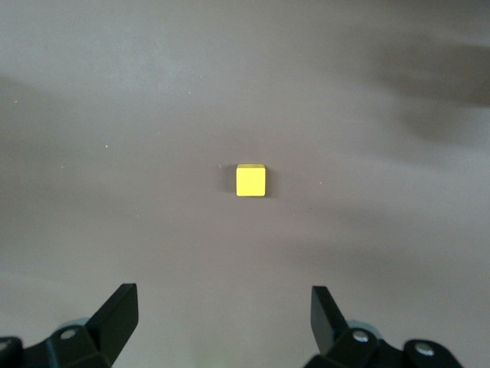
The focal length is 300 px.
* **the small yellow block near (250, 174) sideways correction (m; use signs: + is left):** -0.021
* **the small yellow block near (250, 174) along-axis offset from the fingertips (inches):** 14.0
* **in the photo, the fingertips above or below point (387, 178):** below
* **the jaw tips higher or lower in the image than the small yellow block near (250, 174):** lower
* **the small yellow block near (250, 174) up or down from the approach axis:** up
